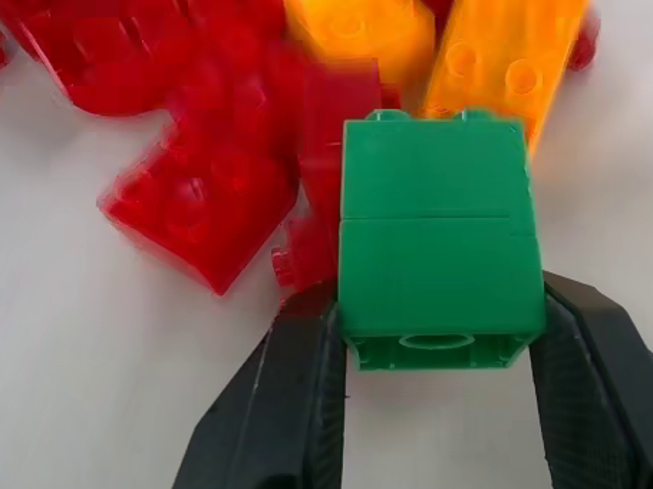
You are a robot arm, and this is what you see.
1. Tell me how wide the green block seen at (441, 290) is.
30 millimeters
